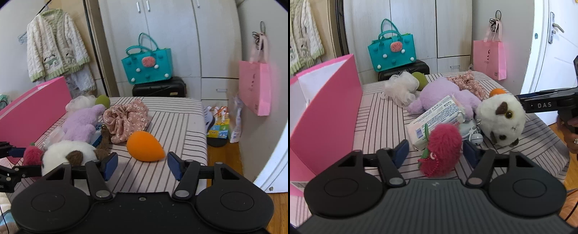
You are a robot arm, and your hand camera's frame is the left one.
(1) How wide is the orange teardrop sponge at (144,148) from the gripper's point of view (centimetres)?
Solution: About 5.1 centimetres.
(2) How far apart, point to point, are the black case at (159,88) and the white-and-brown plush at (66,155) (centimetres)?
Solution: 76.8 centimetres
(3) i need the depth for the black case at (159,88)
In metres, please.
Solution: About 0.815 metres.
